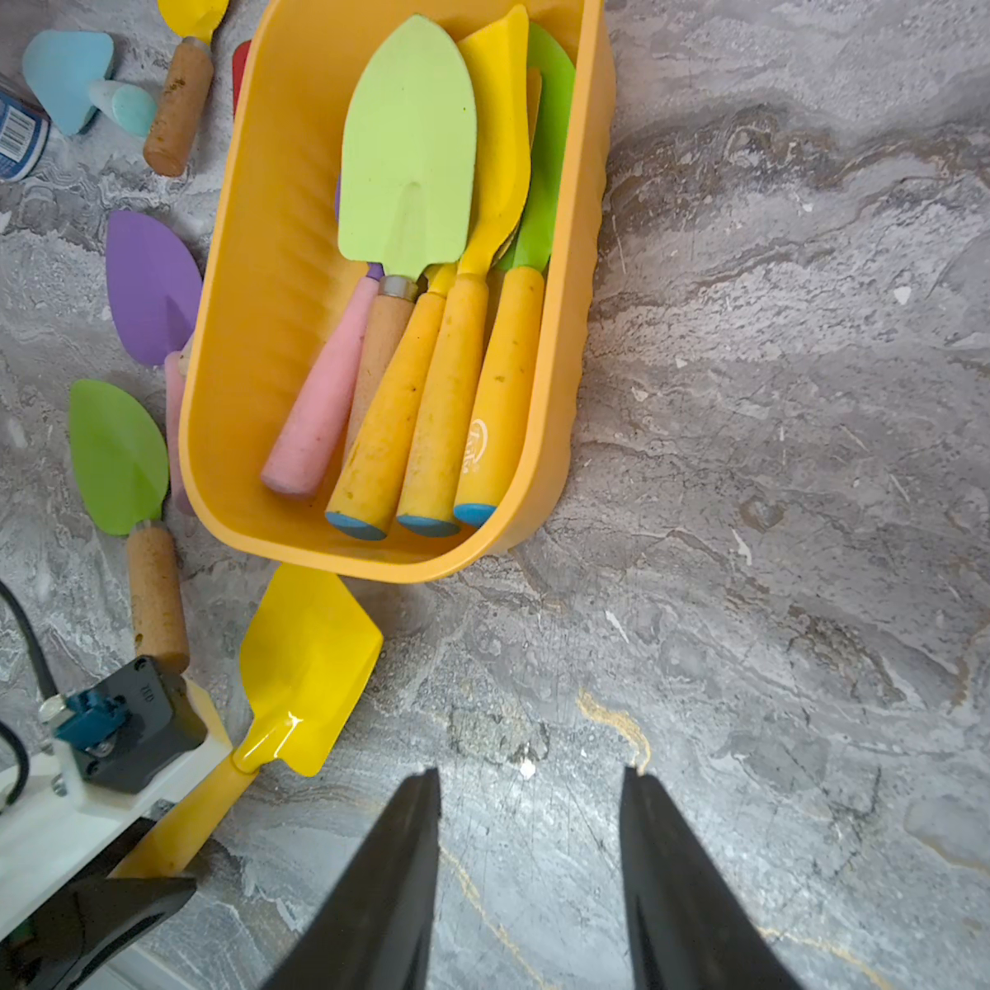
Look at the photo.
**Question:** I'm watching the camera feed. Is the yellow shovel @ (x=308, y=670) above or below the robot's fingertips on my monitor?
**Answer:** Above

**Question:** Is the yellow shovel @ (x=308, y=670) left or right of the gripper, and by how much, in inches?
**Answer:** Left: 4.0 in

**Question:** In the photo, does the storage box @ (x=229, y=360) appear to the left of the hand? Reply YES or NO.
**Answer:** YES

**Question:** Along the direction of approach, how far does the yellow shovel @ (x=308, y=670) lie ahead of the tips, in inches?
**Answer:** 4.8 in

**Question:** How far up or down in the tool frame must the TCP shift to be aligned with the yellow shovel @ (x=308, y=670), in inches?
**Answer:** Down: 3.5 in

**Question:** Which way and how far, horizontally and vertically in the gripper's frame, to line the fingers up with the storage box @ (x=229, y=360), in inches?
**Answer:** Left: 5.3 in and up: 1.0 in

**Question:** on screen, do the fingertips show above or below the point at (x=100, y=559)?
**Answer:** Below

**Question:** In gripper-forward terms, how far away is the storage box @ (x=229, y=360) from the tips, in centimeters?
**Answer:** 17.5 cm

